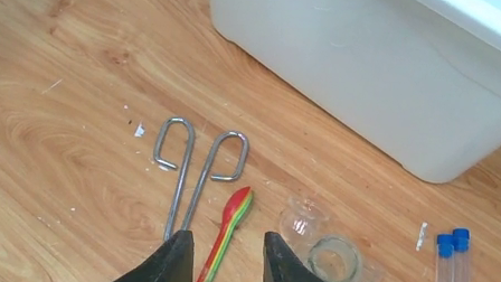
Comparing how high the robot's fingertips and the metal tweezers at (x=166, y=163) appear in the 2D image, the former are lower.
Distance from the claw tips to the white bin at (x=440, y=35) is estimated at 187 mm.
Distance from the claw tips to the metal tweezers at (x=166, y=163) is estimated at 227 mm.
